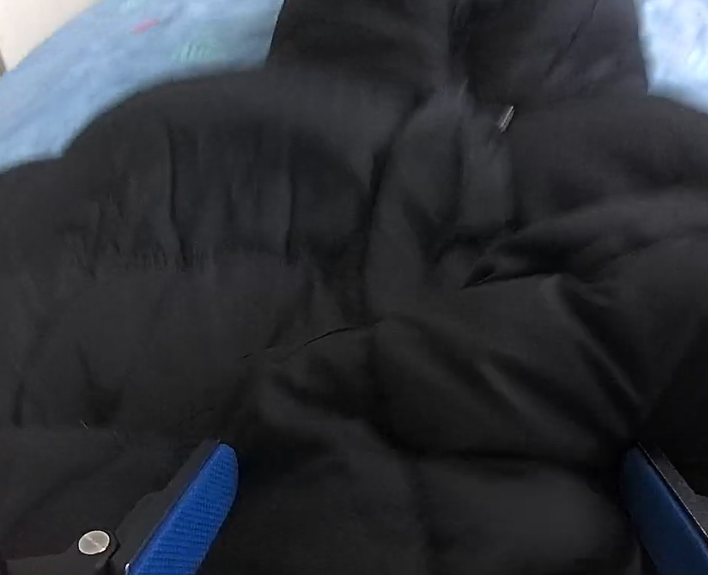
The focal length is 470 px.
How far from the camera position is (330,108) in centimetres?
20.2

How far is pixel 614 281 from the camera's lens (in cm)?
9.4

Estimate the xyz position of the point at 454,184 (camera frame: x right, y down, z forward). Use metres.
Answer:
(0.039, -0.041, 0.178)

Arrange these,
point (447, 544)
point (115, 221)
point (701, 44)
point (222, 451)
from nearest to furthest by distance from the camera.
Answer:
1. point (447, 544)
2. point (222, 451)
3. point (115, 221)
4. point (701, 44)

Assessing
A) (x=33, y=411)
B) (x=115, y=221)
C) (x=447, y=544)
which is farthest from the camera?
(x=115, y=221)

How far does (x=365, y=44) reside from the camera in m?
0.26

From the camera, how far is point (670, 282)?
0.09 m

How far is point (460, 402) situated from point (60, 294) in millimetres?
164

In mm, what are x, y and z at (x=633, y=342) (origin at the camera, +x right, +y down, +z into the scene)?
(59, 12, 86)

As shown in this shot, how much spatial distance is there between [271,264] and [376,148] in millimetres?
67

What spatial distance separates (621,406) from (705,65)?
0.43 m

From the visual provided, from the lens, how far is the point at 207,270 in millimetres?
168

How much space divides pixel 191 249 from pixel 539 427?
144 millimetres

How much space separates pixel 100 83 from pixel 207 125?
254 mm

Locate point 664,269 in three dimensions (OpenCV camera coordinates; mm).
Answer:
(69, -5, 88)

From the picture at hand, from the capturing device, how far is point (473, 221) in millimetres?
169

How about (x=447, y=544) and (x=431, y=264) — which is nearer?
(x=447, y=544)

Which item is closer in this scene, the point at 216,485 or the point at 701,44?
the point at 216,485

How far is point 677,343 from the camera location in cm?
8.1

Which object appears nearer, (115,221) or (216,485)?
(216,485)

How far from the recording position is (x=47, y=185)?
208mm

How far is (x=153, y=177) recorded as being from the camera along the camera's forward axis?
20.0 centimetres

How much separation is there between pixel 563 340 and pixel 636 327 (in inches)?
0.66
